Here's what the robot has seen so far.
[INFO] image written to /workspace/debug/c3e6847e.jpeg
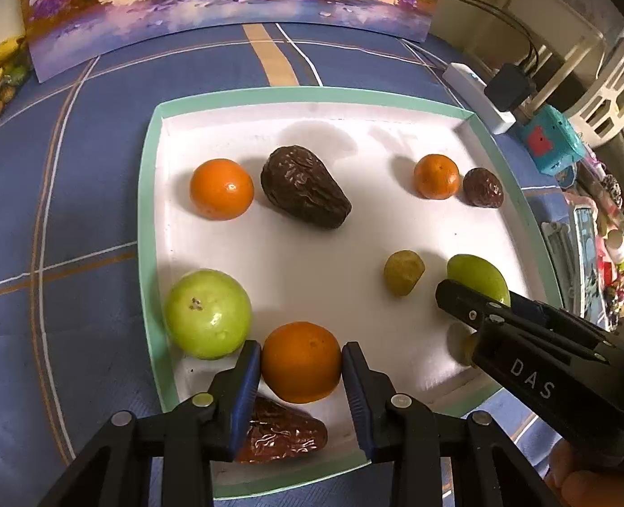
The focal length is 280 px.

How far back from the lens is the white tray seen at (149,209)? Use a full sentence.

From the viewpoint of this photo, the white tray seen at (149,209) is 12.7 centimeters away.

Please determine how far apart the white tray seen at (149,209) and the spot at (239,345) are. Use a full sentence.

The distance of the white tray seen at (149,209) from the spot at (239,345) is about 8.6 centimeters.

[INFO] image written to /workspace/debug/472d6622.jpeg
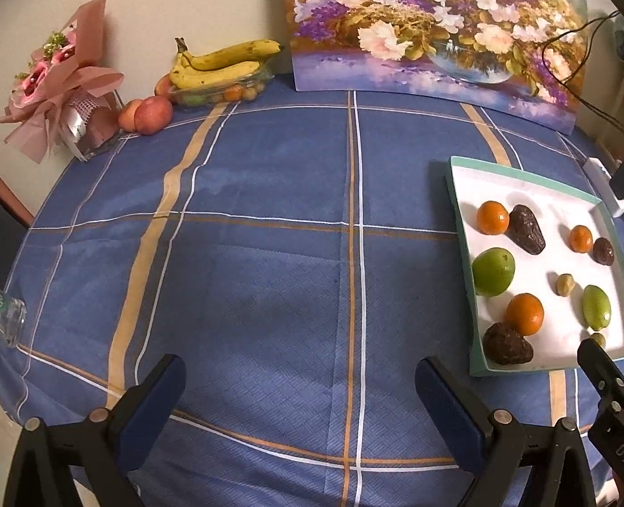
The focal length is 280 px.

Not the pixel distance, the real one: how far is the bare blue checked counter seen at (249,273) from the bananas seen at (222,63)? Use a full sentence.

Taking depth into account, the bare blue checked counter seen at (249,273) and the bananas seen at (222,63) are 39.9 centimeters apart.

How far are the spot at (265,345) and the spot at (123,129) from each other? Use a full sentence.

Measured point to point, the spot at (265,345) and the spot at (123,129) are 52.1 centimeters apart.

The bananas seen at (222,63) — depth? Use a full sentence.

From where the picture was taken, the bananas seen at (222,63) is about 39.0 centimeters away.

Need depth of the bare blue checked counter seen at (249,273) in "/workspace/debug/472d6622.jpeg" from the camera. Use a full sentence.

The photo places the bare blue checked counter seen at (249,273) in "/workspace/debug/472d6622.jpeg" at a depth of 24.9 centimeters.

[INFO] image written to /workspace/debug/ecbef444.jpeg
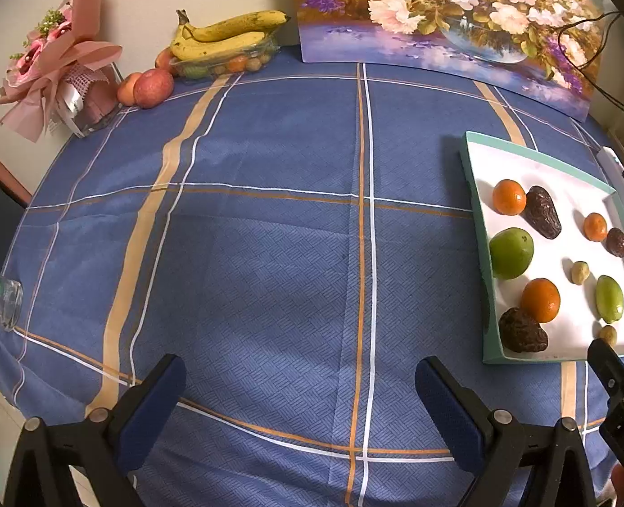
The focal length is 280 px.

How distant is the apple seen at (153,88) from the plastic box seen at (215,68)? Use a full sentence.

A straight line from the plastic box seen at (215,68) to the apple seen at (153,88) would be 11.3 centimeters long.

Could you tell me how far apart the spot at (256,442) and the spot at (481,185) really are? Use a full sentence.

The actual distance between the spot at (256,442) and the spot at (481,185) is close to 30.8 centimeters.

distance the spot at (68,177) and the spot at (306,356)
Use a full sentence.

The real-world distance between the spot at (68,177) and the spot at (306,356) is approximately 49.8 centimeters.

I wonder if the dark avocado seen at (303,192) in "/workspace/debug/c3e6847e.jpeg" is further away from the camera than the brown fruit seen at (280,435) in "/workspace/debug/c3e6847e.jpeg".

Yes

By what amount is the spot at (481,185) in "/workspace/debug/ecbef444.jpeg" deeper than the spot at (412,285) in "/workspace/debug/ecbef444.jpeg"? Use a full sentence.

Relative to the spot at (412,285) in "/workspace/debug/ecbef444.jpeg", the spot at (481,185) in "/workspace/debug/ecbef444.jpeg" is further back by 3.5 centimeters.

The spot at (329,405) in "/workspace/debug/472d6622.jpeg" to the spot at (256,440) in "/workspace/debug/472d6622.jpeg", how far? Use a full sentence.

The direct distance between the spot at (329,405) in "/workspace/debug/472d6622.jpeg" and the spot at (256,440) in "/workspace/debug/472d6622.jpeg" works out to 6.3 centimeters.

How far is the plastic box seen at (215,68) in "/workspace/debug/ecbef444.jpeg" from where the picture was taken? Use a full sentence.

From the lens, the plastic box seen at (215,68) in "/workspace/debug/ecbef444.jpeg" is about 38.2 centimeters away.

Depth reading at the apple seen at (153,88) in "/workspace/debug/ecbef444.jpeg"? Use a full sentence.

From where the picture was taken, the apple seen at (153,88) in "/workspace/debug/ecbef444.jpeg" is about 34.8 centimeters away.

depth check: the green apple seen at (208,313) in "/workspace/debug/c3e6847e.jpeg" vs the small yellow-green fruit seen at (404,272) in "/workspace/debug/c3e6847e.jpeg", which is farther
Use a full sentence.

From the camera's viewpoint, the farther of the green apple seen at (208,313) in "/workspace/debug/c3e6847e.jpeg" and the small yellow-green fruit seen at (404,272) in "/workspace/debug/c3e6847e.jpeg" is the small yellow-green fruit.

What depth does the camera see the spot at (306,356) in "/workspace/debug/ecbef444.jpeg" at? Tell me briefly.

The depth of the spot at (306,356) in "/workspace/debug/ecbef444.jpeg" is 18.9 centimeters.

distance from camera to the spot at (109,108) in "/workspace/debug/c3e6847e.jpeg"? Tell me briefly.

The depth of the spot at (109,108) in "/workspace/debug/c3e6847e.jpeg" is 16.9 centimeters.

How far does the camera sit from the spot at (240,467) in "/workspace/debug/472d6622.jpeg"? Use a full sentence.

The depth at the spot at (240,467) in "/workspace/debug/472d6622.jpeg" is 15.7 centimeters.

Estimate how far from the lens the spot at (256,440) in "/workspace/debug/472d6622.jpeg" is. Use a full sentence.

From the look of it, the spot at (256,440) in "/workspace/debug/472d6622.jpeg" is 17.0 centimeters from the camera.

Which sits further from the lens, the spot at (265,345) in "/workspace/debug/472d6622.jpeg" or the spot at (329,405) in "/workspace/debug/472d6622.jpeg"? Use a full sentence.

As for the spot at (329,405) in "/workspace/debug/472d6622.jpeg" and the spot at (265,345) in "/workspace/debug/472d6622.jpeg", the farther away is the spot at (265,345) in "/workspace/debug/472d6622.jpeg".

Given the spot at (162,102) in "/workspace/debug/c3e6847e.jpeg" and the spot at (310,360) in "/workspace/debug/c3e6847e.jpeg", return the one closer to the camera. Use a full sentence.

Of the spot at (162,102) in "/workspace/debug/c3e6847e.jpeg" and the spot at (310,360) in "/workspace/debug/c3e6847e.jpeg", the camera is closer to the spot at (310,360) in "/workspace/debug/c3e6847e.jpeg".

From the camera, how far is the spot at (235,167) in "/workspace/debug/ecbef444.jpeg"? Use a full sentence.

The estimated depth of the spot at (235,167) in "/workspace/debug/ecbef444.jpeg" from the camera is 27.8 centimeters.

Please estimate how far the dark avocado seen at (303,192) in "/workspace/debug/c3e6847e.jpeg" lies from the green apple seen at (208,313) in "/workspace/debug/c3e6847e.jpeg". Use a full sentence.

The direct distance between the dark avocado seen at (303,192) in "/workspace/debug/c3e6847e.jpeg" and the green apple seen at (208,313) in "/workspace/debug/c3e6847e.jpeg" works out to 8.1 centimeters.

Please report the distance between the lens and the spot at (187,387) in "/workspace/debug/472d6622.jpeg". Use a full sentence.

The distance between the lens and the spot at (187,387) in "/workspace/debug/472d6622.jpeg" is 19.5 centimeters.

